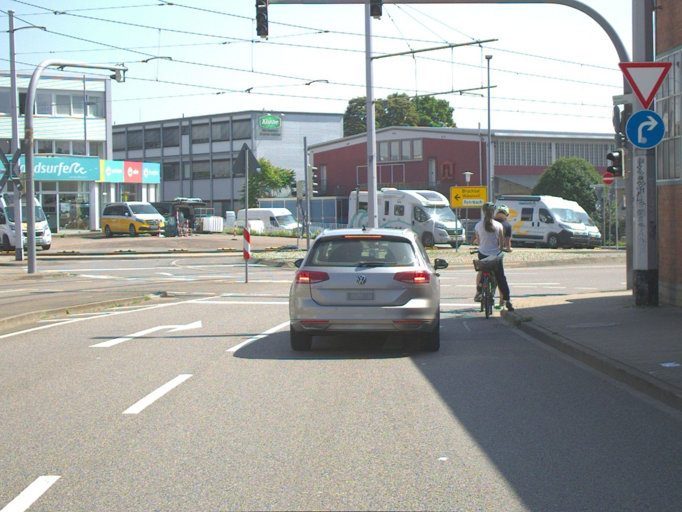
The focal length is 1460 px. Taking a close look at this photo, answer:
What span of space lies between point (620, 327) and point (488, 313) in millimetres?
5216

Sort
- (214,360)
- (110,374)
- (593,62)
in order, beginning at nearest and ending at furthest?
(110,374) → (214,360) → (593,62)

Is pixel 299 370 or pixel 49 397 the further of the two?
pixel 299 370

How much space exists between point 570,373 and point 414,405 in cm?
322

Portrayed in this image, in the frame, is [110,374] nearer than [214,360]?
Yes

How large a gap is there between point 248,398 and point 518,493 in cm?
485

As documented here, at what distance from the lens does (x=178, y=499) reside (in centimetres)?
808

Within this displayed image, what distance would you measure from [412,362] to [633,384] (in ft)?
9.78

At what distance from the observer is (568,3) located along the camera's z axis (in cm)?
3117

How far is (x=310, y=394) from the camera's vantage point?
13188mm

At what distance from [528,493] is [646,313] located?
13489mm

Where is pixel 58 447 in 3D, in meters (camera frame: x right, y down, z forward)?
(-1.93, 1.30, 9.96)

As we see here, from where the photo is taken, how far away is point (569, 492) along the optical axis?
845cm

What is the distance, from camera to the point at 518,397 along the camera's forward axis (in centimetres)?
1299

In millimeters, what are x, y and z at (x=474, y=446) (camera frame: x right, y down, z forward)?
(916, 1302, 10063)

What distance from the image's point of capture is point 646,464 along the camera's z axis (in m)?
9.38

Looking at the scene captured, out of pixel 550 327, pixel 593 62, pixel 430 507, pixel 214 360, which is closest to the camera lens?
pixel 430 507

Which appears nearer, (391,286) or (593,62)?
(391,286)

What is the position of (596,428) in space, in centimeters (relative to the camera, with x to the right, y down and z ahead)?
(193, 129, 1106)

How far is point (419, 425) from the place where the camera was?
1127 cm

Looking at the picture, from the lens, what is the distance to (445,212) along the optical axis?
72.9m

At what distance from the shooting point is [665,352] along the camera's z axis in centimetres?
1582

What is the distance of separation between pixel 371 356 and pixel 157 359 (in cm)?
247
